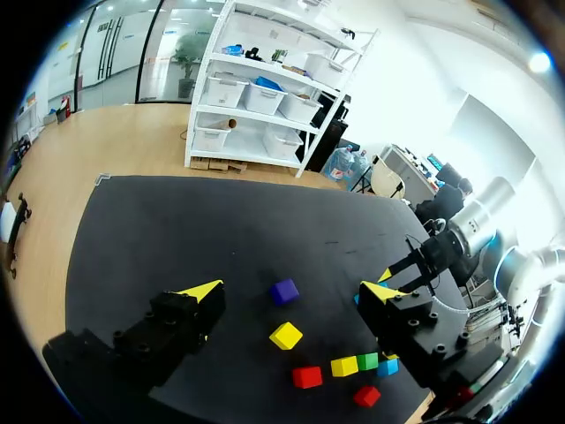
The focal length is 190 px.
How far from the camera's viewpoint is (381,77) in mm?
1816

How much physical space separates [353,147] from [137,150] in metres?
2.605

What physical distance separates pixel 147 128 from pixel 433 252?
8.617 ft

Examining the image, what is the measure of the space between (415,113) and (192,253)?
11.597 feet

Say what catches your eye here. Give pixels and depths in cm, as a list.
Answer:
- bright white wall (425, 97): 204.4 cm

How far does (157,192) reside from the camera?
0.993 feet

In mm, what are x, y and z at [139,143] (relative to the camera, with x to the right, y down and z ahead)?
(-1599, -761, 1357)

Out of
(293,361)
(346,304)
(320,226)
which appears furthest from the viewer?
(320,226)

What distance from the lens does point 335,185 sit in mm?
2216

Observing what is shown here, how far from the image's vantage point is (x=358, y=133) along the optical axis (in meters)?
2.472

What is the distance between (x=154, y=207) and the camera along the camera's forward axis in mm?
280

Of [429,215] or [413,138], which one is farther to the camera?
[413,138]

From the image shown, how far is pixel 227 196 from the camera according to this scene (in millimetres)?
375

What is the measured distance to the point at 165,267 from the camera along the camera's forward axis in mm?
227

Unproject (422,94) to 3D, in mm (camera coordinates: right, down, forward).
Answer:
(2184, -2024, 2000)

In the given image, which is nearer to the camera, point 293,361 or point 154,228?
point 293,361

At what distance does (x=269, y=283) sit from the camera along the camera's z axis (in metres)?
0.289

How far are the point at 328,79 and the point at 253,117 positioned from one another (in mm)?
690
